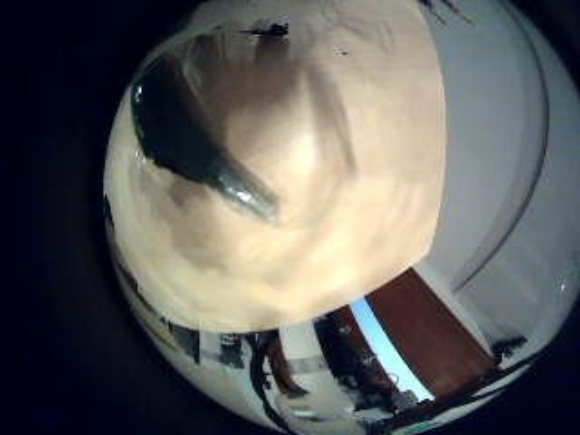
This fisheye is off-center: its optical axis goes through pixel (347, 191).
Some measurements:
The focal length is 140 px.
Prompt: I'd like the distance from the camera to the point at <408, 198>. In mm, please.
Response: ~138 millimeters

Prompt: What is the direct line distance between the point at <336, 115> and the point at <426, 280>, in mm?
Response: ~1510 millimeters

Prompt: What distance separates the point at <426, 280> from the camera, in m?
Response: ~1.033 meters

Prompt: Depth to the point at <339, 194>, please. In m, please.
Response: ~0.102 meters

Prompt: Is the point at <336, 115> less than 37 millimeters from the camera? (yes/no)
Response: no

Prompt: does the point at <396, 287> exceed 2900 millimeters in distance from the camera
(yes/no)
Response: no

